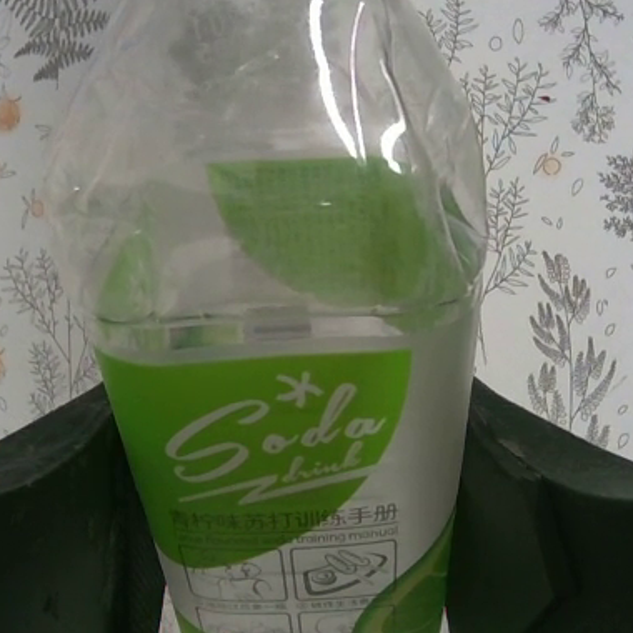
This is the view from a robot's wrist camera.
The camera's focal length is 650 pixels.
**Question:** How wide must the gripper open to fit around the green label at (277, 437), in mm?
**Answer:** approx. 35 millimetres

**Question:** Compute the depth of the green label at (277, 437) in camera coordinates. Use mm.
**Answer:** approx. 82 millimetres

